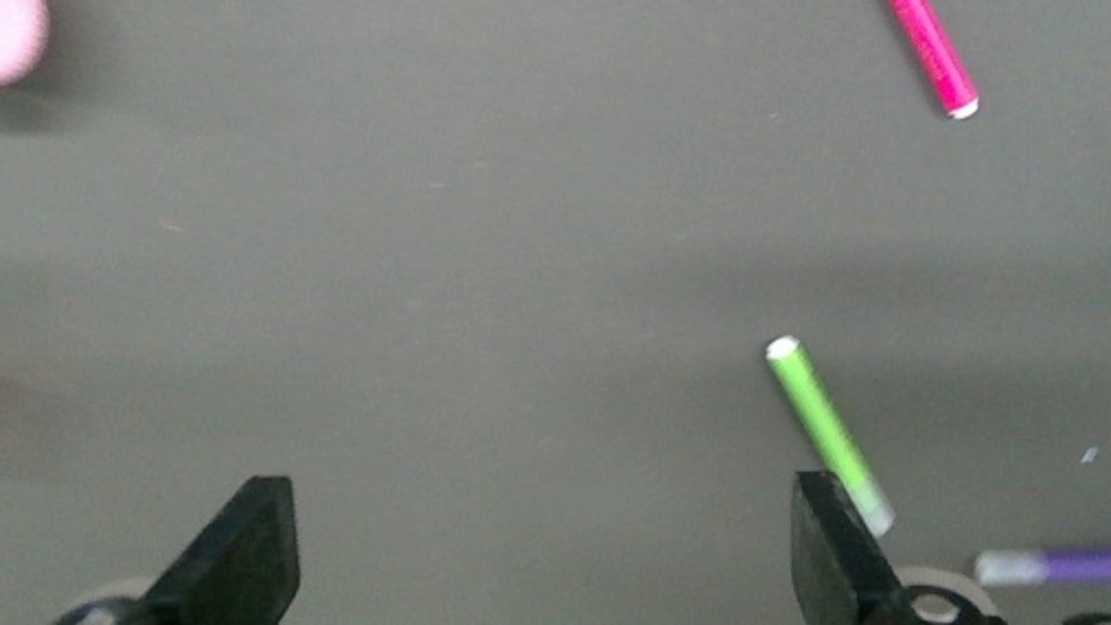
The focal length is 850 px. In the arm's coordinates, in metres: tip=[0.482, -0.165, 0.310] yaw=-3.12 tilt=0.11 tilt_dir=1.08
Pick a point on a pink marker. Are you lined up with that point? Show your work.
Pink marker: pixel (956, 91)
Where the gripper would land: (612, 218)
Error right in the picture ≈ 0.182 m
Error up in the picture ≈ 0.069 m
Picture right, in the arm's axes = (cos(yaw), sin(yaw)) = (cos(-3.12), sin(-3.12)) = (-1.000, -0.022)
Picture up, in the arm's axes = (-sin(yaw), cos(yaw)) = (0.022, -1.000)
Move = error right × picture right + error up × picture up = 0.182 × (-1.000, -0.022) + 0.069 × (0.022, -1.000) = (-0.180, -0.073) m
Goal = tip + move = (0.482, -0.165) + (-0.180, -0.073) = (0.302, -0.238) m
Length of the move = √((-0.180)² + (-0.073)²) = 0.194 m
Lined up (within 0.02 m)? 0.194 ≥ 0.02, so no
